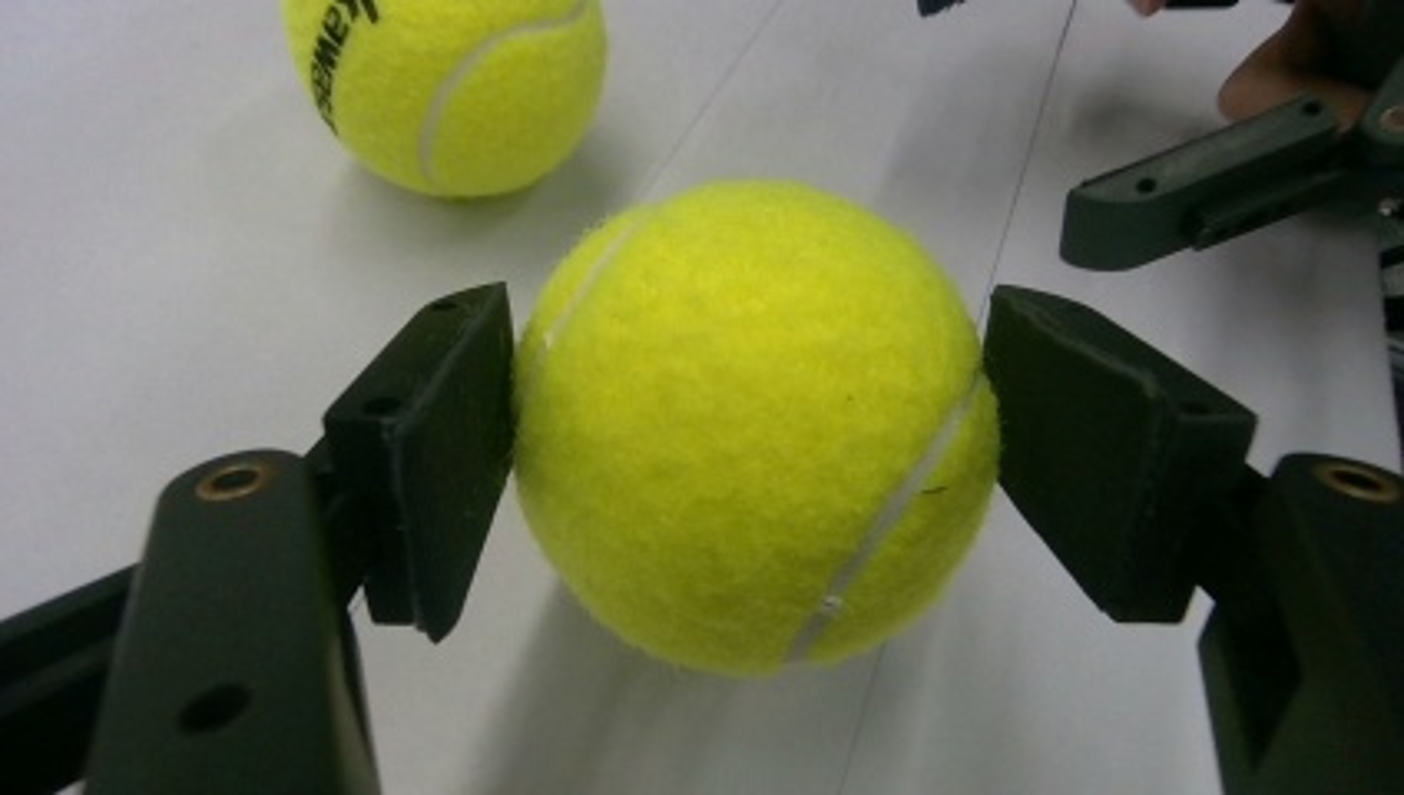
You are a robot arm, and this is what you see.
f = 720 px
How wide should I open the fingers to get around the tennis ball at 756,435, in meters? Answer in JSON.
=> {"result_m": 0.066}
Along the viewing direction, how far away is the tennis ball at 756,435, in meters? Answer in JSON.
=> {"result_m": 0.085}
